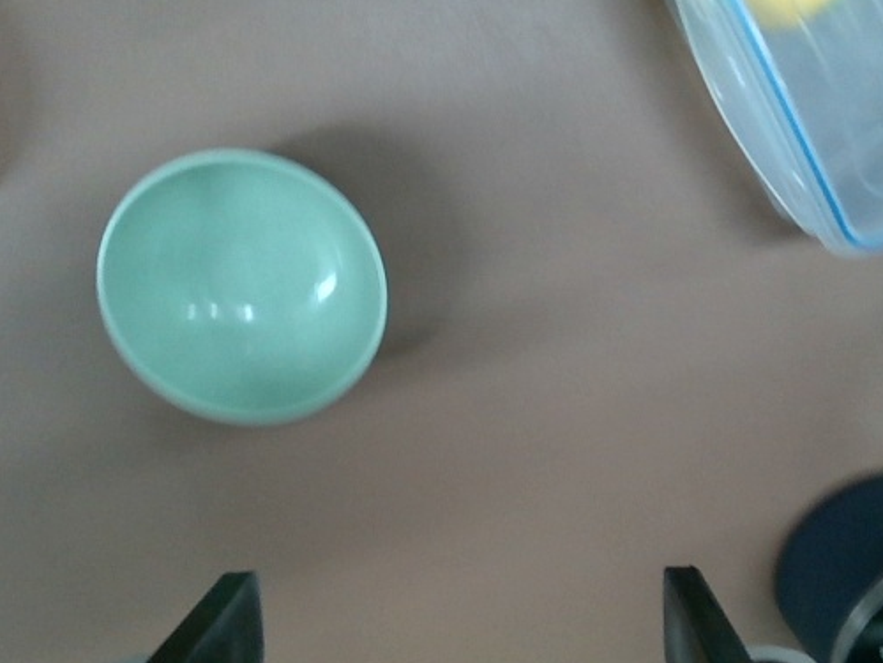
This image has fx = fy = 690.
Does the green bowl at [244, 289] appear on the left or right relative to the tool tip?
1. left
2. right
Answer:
1.
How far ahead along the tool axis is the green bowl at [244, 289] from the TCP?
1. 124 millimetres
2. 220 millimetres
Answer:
2.
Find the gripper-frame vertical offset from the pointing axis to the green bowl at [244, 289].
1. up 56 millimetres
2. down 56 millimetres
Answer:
1.
